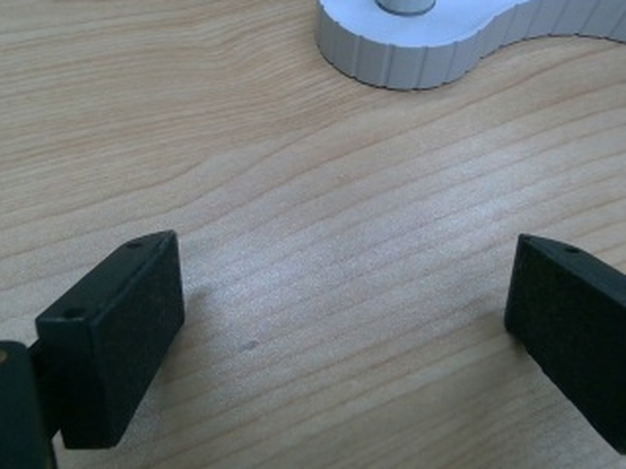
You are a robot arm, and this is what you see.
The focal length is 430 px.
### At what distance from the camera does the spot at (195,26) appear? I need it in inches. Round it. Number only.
6

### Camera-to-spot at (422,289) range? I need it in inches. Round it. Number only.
4

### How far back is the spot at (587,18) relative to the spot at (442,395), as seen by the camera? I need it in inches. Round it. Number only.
2

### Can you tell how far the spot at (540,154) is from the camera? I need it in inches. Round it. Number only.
5

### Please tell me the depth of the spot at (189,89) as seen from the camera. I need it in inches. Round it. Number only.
5

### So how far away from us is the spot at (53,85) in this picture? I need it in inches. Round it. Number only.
5

